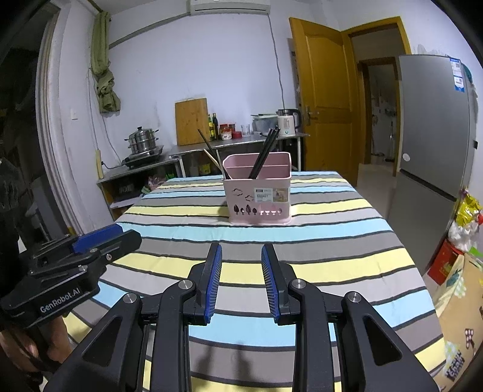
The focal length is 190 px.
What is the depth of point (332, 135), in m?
1.663
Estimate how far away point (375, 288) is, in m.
0.209
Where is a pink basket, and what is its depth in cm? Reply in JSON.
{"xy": [260, 200], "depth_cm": 39.5}
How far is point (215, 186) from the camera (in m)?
0.659
